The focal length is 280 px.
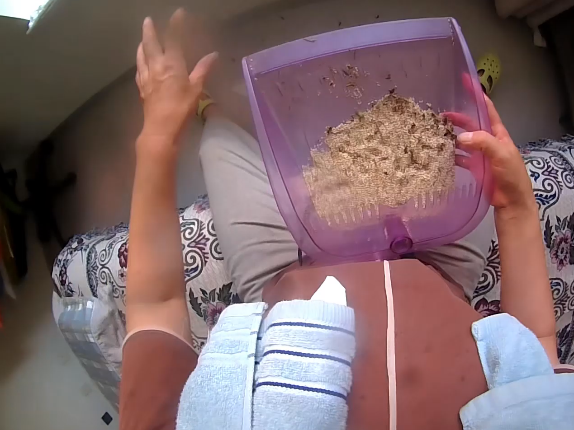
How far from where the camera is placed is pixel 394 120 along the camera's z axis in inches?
11.76

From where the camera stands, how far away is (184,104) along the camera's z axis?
0.250 m

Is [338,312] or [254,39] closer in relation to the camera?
[338,312]

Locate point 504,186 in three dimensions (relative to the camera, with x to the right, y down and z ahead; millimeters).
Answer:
(216, -30, 217)

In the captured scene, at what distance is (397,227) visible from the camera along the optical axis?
32.0 centimetres

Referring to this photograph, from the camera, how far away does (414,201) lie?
1.040ft

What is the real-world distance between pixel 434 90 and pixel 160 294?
1.278 feet

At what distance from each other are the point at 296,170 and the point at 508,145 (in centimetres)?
25.1

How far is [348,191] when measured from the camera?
33.8cm

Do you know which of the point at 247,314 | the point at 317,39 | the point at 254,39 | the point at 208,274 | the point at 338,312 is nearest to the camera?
the point at 338,312

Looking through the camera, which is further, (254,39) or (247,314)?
(254,39)

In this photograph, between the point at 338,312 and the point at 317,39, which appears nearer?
the point at 338,312

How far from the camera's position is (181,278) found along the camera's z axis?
0.307m

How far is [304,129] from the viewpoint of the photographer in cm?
32.6

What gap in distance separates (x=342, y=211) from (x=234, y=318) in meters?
0.183

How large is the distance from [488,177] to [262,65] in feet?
0.923

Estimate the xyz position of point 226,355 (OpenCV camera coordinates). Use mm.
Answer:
(-48, 103, 185)

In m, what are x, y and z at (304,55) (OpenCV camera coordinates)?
(0.013, -0.181, 0.278)

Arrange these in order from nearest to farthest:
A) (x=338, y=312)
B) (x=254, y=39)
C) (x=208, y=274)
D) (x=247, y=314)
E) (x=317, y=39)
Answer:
(x=338, y=312) → (x=247, y=314) → (x=317, y=39) → (x=208, y=274) → (x=254, y=39)

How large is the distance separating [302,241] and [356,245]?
0.066 m

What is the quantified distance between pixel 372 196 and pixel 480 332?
208 mm

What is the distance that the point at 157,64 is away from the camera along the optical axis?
0.238 meters

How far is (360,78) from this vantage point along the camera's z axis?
0.926 feet
